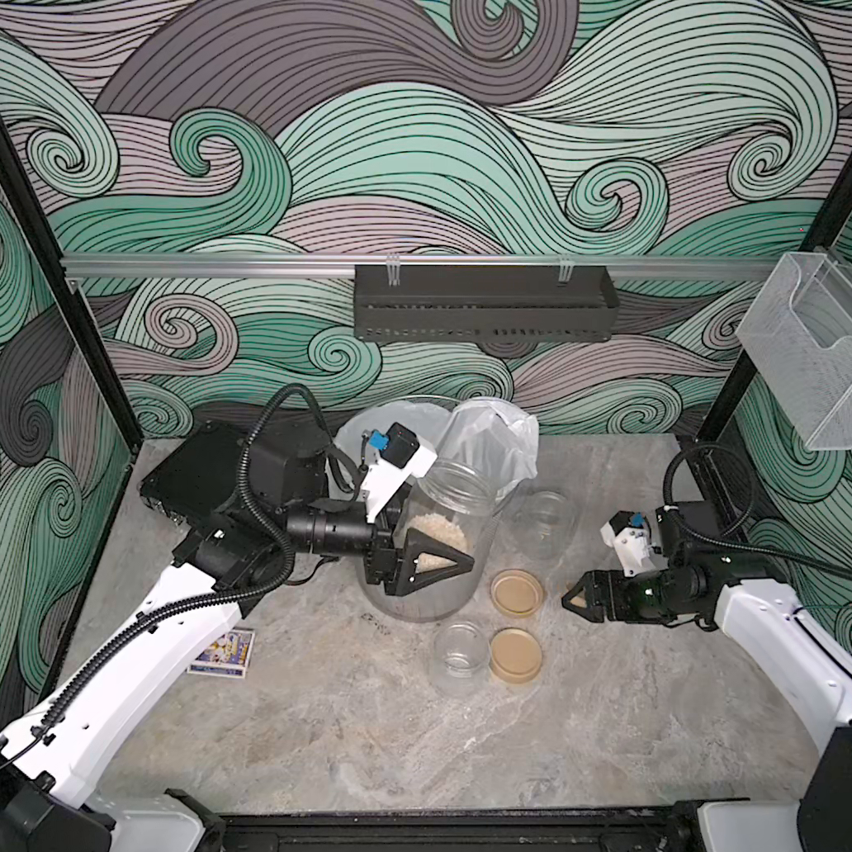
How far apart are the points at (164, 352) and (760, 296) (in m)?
1.023
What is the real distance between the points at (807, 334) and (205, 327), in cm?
94.8
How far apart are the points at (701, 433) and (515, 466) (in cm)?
64.5
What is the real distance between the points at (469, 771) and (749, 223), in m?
0.925
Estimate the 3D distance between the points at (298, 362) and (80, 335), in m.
0.380
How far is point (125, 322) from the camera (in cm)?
107.5
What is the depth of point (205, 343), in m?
1.105
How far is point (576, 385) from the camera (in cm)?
118.1
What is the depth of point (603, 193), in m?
0.903
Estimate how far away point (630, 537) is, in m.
0.797
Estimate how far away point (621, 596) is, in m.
0.764
